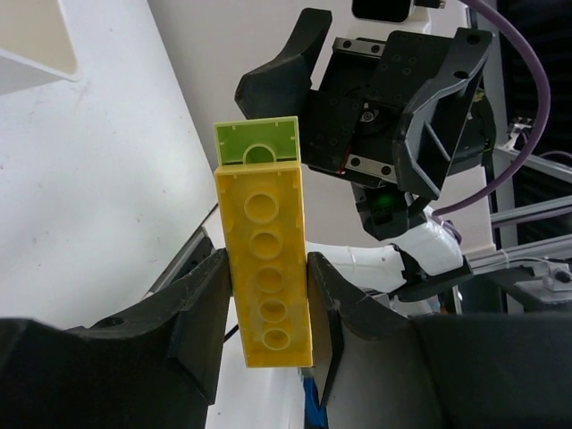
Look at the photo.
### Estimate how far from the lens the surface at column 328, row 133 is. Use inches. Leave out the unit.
9

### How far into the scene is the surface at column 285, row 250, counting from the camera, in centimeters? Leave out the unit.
14

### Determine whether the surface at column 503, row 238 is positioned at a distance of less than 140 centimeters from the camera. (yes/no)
No

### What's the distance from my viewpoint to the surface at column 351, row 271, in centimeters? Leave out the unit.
50

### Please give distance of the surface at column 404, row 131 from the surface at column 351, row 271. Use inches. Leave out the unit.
15

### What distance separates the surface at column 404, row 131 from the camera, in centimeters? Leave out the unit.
15

